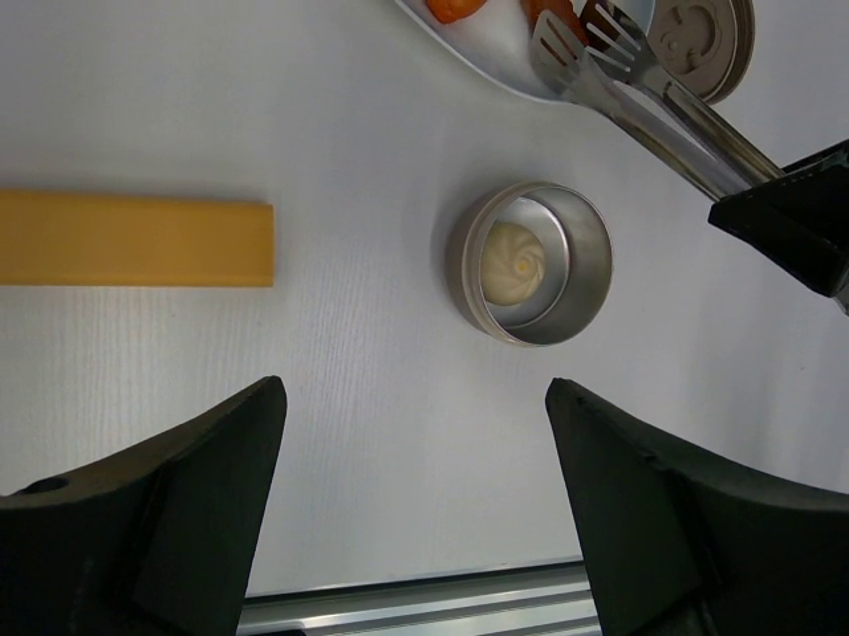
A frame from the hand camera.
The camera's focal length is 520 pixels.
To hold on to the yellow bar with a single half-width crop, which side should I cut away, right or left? Right
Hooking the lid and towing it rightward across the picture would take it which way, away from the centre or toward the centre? Away from the centre
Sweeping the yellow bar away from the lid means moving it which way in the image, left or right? Left
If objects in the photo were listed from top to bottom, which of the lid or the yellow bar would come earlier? The lid
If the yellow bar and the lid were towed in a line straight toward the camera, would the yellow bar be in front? Yes
